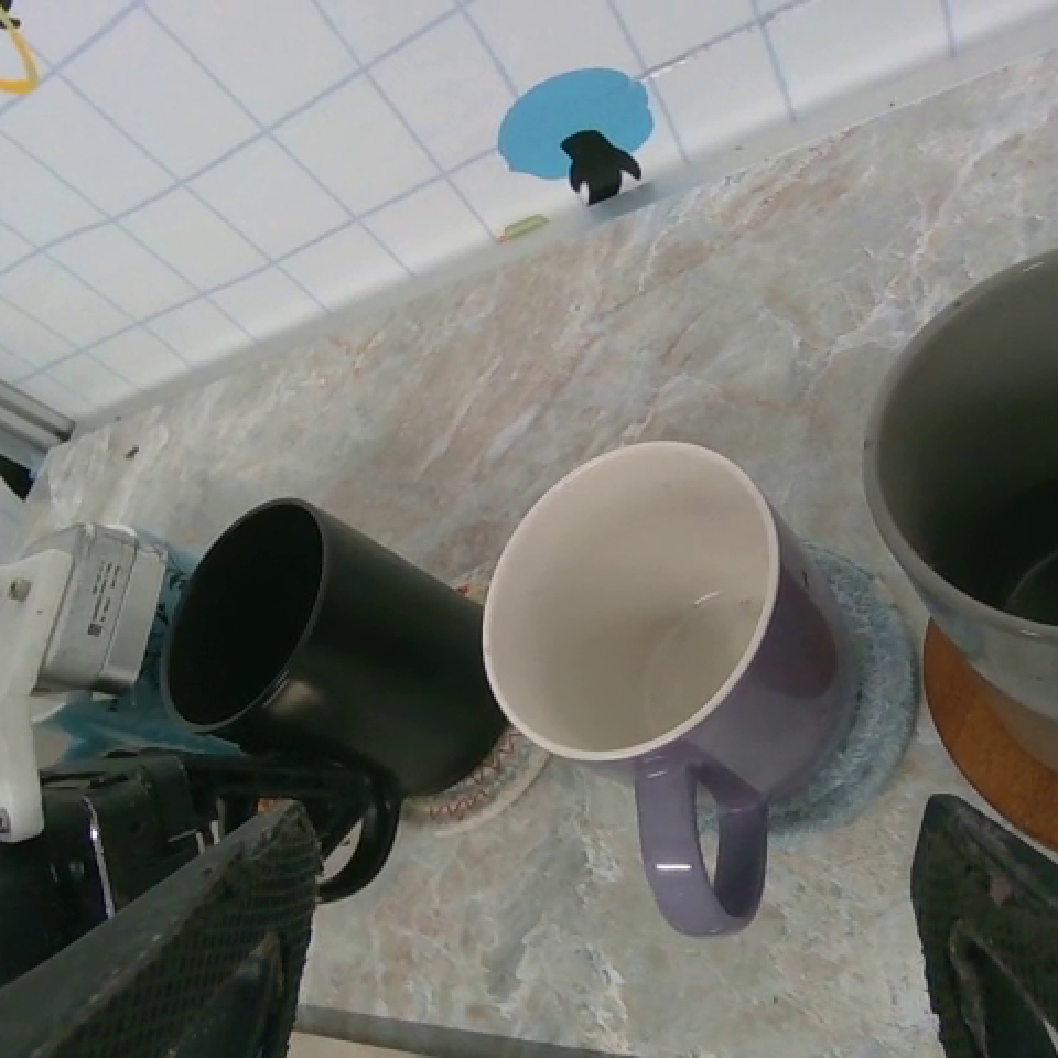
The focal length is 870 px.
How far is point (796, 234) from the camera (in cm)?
37.8
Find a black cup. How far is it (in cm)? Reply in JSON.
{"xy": [336, 662], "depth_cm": 26.3}
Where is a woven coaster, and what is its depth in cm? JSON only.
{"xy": [483, 783], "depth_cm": 32.0}
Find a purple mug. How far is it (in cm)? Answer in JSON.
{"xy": [655, 640], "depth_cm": 29.6}
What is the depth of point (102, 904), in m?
0.20
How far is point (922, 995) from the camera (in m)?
0.23
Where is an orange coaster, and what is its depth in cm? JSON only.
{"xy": [997, 761], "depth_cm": 23.1}
